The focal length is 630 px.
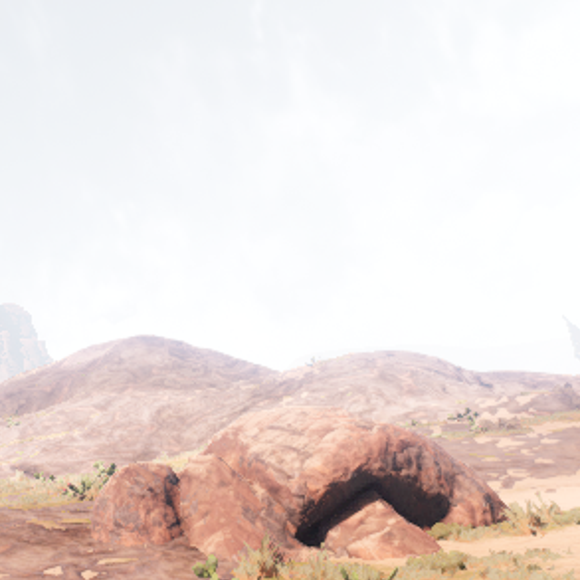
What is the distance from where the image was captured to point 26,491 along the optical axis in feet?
46.3

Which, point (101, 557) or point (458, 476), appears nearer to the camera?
point (101, 557)

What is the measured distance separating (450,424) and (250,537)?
1721 cm

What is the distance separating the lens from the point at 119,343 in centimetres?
4923

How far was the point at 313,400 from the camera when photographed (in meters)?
29.5

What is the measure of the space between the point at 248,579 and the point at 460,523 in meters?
3.32

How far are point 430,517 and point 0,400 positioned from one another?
3728cm

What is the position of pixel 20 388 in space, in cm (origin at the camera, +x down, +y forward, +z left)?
(725, 4146, 1900)

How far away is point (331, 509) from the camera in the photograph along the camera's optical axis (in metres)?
8.46

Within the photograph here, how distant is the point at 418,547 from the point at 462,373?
33560mm

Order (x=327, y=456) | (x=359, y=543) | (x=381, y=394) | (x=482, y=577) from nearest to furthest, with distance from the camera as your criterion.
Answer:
1. (x=482, y=577)
2. (x=359, y=543)
3. (x=327, y=456)
4. (x=381, y=394)

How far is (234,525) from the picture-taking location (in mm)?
8034

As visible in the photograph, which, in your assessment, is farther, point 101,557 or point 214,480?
point 214,480

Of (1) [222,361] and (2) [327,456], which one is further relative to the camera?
(1) [222,361]

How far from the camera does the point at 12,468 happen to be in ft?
77.3

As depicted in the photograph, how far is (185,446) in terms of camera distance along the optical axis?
27382 mm

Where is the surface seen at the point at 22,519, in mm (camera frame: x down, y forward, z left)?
(3509, 8795, 4016)

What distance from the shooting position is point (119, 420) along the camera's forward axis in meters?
30.7

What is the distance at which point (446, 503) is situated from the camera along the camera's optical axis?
29.9ft

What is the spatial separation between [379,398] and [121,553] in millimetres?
21941

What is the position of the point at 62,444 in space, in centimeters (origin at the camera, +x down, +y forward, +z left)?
(723, 2717, 1044)

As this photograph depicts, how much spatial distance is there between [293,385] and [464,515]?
24.3 meters

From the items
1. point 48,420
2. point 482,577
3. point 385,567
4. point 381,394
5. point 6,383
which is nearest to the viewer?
point 482,577
